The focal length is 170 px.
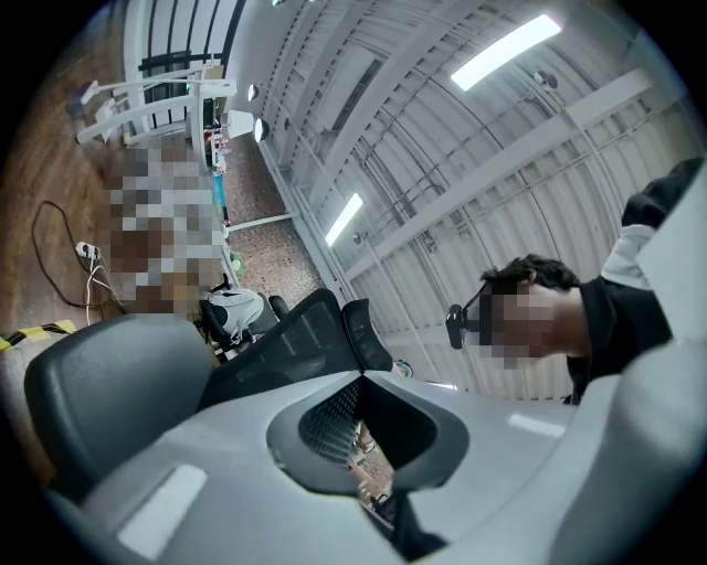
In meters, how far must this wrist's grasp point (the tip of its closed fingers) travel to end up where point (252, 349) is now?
0.35

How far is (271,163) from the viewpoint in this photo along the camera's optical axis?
357.6cm

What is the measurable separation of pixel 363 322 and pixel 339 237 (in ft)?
10.01

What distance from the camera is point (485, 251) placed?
1.60 metres

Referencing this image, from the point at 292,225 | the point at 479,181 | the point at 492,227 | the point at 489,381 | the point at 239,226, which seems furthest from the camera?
the point at 292,225

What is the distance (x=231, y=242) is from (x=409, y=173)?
3235 millimetres

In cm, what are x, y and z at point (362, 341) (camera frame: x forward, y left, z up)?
(61.1, -2.1, -21.1)

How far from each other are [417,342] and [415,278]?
41.06 inches

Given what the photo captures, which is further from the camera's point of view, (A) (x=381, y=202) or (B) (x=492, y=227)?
(A) (x=381, y=202)

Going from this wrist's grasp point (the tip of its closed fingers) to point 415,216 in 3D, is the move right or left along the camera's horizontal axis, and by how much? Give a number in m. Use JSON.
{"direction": "right", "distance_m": 0.659}

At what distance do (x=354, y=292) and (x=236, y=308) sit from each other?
2.25 metres

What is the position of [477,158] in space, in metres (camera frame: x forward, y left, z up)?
(1.247, -1.246, 1.326)

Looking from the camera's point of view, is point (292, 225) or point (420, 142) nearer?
point (420, 142)

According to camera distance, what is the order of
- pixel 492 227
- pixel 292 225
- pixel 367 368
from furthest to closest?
pixel 292 225, pixel 492 227, pixel 367 368

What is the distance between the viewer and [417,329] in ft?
9.17

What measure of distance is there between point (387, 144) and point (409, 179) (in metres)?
0.63

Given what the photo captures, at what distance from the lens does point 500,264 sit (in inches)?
59.61

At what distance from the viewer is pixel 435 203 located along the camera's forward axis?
1536mm

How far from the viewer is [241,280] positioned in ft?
8.49

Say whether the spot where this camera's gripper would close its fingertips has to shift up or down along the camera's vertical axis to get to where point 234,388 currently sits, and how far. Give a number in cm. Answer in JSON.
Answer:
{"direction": "down", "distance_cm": 16.5}

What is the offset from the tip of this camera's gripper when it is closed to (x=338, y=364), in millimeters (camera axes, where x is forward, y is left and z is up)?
(402, 69, -205)

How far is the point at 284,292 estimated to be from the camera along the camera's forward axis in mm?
2918

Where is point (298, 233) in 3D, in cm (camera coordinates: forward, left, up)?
(346.2, 128.8, 115.8)

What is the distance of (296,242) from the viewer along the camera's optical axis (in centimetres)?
337.4

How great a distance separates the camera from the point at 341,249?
11.586 ft

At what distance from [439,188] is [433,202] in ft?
1.19
